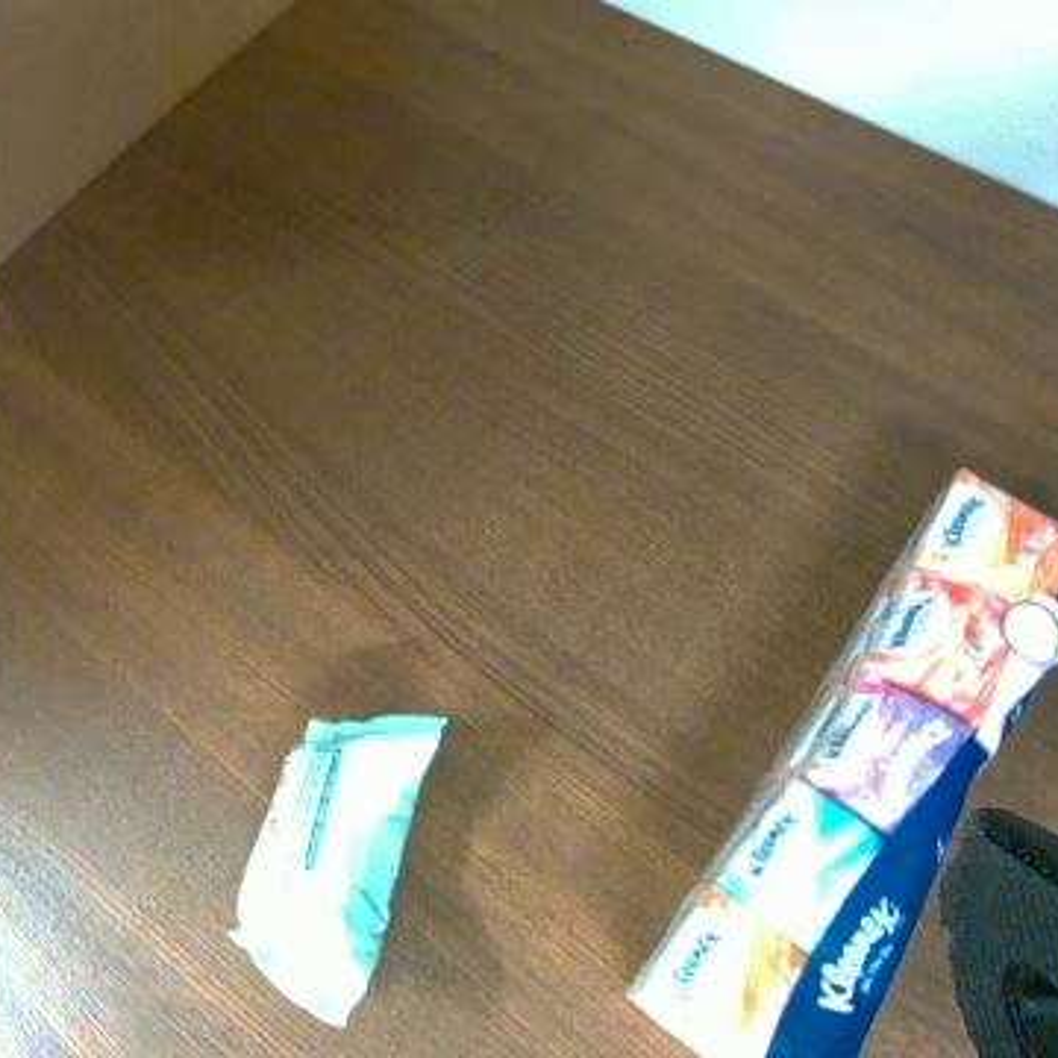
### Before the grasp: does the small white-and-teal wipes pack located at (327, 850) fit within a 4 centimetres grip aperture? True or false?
False

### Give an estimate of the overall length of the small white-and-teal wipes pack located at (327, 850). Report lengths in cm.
11.1

